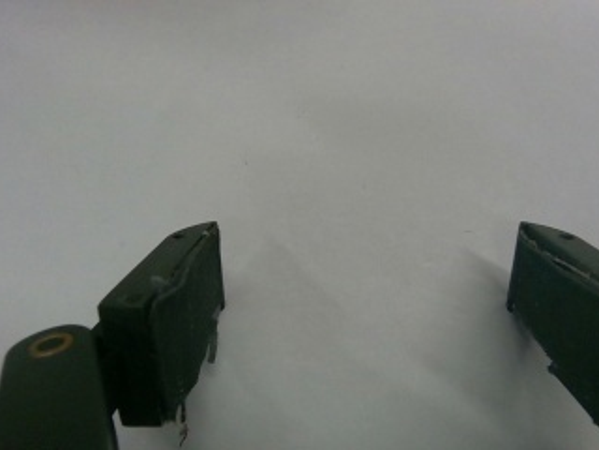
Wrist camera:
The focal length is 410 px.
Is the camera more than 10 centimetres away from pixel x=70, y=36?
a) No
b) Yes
b)
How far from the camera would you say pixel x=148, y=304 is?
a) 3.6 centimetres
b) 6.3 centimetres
b)
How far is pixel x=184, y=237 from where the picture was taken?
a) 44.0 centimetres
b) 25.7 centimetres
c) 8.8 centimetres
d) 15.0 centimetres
c)
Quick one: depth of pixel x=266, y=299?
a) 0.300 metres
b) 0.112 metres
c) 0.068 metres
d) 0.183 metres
b)
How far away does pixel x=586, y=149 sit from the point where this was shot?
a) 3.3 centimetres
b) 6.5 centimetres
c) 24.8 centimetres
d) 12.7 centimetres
d)
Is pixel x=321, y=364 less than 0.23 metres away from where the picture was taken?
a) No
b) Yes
b)
